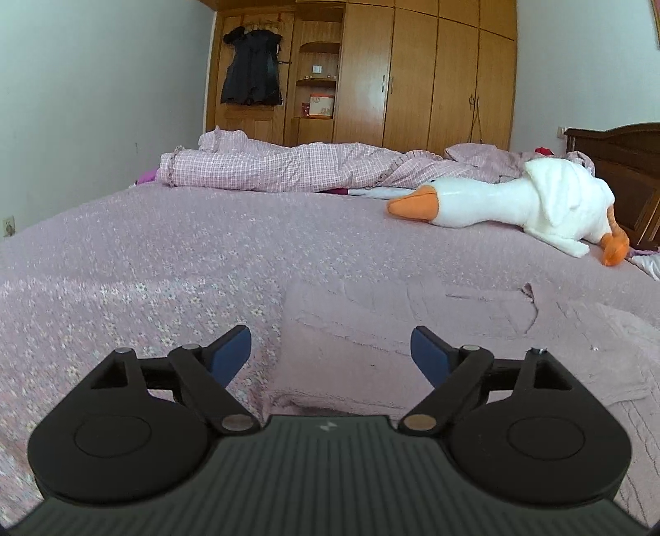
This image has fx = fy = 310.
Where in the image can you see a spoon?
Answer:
This image doesn't seem to have a spoon in it.
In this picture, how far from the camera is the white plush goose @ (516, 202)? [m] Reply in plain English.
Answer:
About 0.71 m.
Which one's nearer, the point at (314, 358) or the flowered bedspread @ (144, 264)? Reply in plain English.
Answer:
The point at (314, 358) sits closer.
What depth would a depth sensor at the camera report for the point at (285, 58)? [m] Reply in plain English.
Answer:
Maybe 2.68 m.
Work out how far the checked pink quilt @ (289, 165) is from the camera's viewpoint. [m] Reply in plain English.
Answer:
The checked pink quilt @ (289, 165) sits about 0.84 m away.
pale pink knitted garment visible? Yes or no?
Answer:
yes
